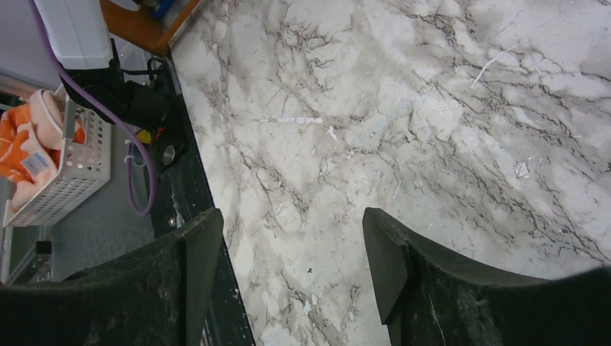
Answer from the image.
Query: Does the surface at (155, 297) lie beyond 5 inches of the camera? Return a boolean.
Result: False
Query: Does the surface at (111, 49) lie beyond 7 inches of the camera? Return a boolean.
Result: True
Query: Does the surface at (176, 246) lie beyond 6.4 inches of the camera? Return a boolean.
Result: False
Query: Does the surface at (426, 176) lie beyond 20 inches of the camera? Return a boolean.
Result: False
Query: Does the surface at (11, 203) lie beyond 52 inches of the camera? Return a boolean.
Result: False
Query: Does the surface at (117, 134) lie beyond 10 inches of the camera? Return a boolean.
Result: True
